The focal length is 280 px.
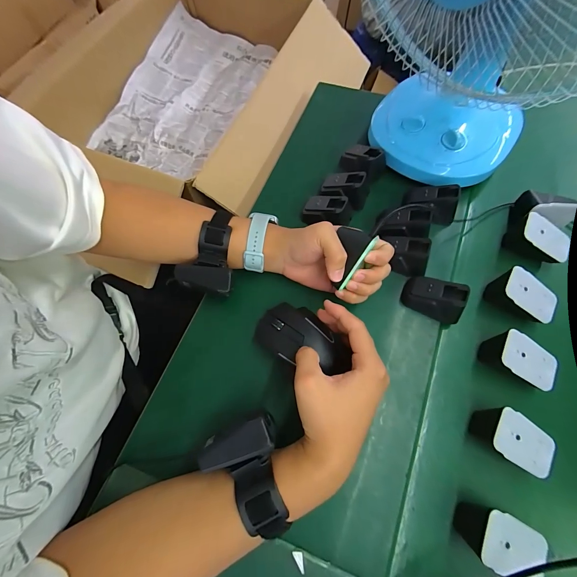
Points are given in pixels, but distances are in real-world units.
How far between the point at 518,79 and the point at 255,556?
0.61 meters

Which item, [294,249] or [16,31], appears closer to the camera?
[294,249]

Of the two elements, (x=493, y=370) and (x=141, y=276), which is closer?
(x=493, y=370)

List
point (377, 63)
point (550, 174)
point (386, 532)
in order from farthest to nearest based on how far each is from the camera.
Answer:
point (377, 63) → point (550, 174) → point (386, 532)

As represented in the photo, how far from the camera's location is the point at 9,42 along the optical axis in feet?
3.47

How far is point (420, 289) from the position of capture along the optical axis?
33.8cm

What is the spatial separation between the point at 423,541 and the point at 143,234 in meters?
0.45

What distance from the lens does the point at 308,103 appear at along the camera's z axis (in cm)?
51.9

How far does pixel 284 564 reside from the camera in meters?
0.27

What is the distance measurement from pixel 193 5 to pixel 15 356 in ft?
2.92

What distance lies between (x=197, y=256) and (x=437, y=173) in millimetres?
344

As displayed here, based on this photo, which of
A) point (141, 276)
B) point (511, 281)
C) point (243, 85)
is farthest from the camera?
point (243, 85)

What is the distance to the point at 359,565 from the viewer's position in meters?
0.27

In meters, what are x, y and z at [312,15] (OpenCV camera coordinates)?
(0.047, -0.547, 0.560)

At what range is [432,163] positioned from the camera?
0.39 meters

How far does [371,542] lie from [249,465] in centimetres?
15.6

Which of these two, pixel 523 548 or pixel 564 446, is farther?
pixel 564 446

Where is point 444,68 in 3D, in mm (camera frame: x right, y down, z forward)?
(195, -276, 350)

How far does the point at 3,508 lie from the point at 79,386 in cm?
12.1

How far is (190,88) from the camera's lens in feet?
2.23

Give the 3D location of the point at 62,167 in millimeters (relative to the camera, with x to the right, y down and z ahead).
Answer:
(-219, -117, 271)

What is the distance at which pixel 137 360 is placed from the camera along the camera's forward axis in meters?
0.45

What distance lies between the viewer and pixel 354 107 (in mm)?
478
